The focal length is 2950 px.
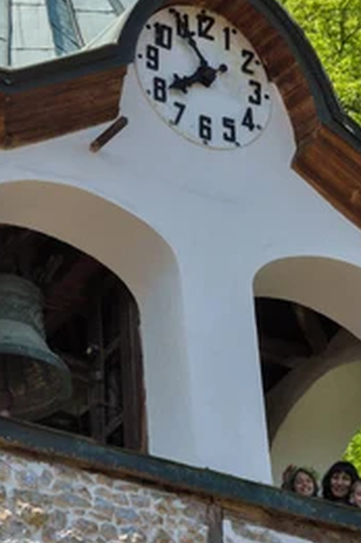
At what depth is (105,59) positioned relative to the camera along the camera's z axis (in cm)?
1466

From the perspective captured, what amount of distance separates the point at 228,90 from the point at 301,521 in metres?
2.49

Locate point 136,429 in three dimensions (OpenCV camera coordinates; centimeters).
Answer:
(-22, 79, 1477)

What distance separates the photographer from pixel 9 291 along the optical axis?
15.0 metres

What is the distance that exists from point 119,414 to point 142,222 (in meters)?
1.05

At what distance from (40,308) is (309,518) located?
1967 millimetres

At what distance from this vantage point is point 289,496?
13974 millimetres

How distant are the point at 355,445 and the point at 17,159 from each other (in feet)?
21.2

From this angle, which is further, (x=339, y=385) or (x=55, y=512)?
(x=339, y=385)

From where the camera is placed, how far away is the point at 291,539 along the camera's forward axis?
45.9 feet

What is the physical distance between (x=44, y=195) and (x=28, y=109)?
437 millimetres

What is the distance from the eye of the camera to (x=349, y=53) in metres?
23.3

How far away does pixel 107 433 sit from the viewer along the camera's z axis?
595 inches

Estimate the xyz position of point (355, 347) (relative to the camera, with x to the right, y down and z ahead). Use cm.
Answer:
(96, 42, 1616)

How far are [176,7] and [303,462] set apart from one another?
9.31ft

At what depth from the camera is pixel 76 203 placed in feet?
48.1

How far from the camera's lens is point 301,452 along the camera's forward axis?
1655cm

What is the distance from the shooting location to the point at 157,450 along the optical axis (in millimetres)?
14438

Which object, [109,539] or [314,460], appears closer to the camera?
[109,539]

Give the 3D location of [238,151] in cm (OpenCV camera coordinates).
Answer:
(30, -62, 1518)
